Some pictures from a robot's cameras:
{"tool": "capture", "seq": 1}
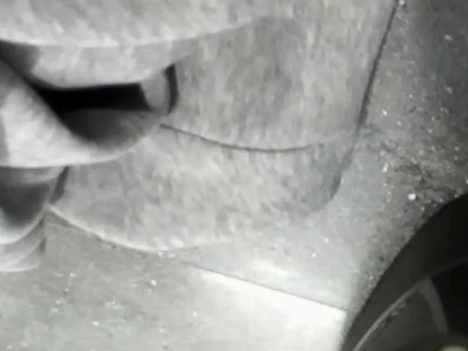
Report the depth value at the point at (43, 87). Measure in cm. Around 24.9 cm
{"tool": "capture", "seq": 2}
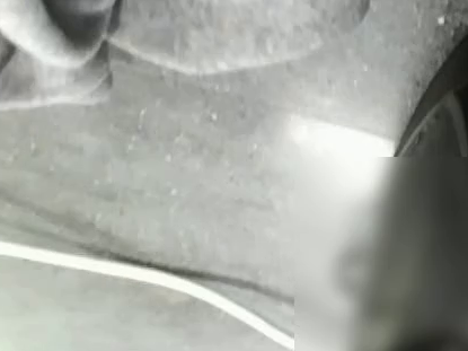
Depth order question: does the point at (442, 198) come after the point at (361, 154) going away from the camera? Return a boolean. False
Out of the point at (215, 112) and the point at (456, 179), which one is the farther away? The point at (215, 112)
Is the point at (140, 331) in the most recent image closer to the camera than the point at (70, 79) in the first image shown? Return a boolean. False
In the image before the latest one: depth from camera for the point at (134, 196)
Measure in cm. Around 30.5 cm
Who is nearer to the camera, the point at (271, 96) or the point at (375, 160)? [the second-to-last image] The point at (271, 96)
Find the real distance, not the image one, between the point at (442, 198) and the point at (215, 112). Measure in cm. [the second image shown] Around 18.9 cm
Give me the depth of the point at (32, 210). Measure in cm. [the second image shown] Around 62.1 cm
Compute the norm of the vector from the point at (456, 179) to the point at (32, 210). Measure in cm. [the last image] Around 39.4 cm
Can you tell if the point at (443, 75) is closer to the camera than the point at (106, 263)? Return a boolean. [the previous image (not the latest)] True
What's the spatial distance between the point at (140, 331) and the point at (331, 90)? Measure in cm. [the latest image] Around 38.9 cm
